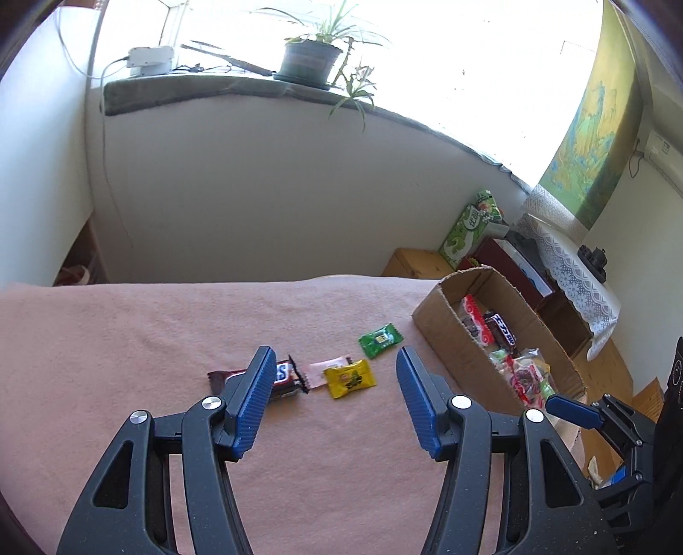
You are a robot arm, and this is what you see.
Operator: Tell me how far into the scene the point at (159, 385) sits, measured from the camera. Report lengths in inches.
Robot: 6.6 inches.
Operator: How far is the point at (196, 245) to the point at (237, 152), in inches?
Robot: 10.8 inches.
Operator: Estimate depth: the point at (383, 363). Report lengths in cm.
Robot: 25.5 centimeters.
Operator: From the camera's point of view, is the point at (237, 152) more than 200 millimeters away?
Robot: Yes.
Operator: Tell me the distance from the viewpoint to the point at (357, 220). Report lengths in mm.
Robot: 763 millimeters.
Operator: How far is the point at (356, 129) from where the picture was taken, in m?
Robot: 0.550 meters.
